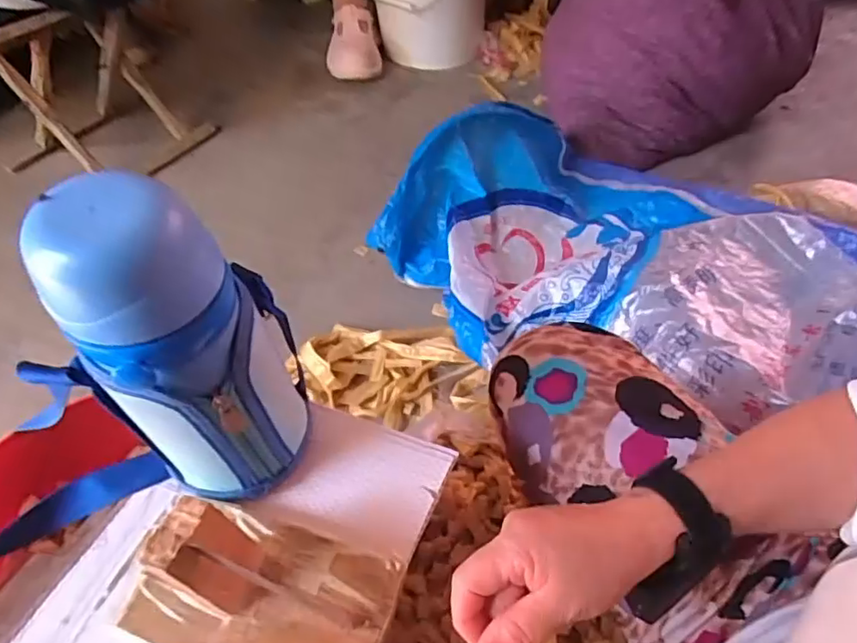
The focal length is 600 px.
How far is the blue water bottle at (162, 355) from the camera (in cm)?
33.4
